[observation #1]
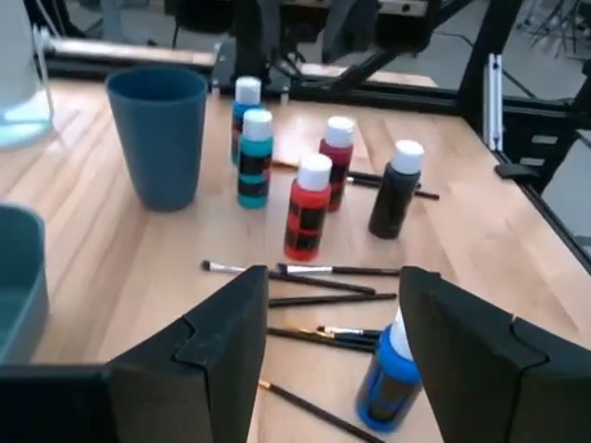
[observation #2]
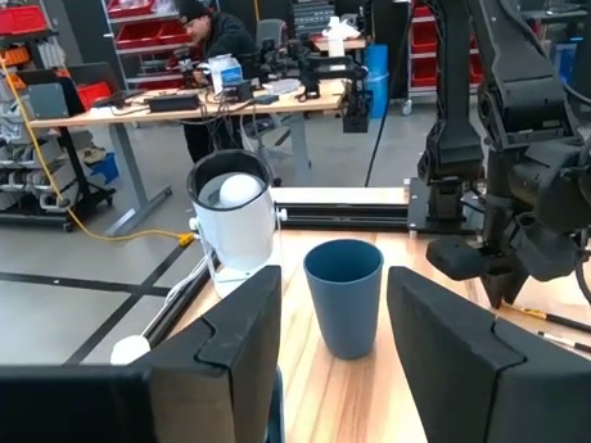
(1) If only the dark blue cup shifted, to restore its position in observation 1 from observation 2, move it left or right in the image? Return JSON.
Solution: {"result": "left"}
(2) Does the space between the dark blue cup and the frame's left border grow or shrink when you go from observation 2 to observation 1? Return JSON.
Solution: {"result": "shrink"}
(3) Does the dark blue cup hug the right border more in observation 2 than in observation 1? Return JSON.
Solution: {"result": "yes"}
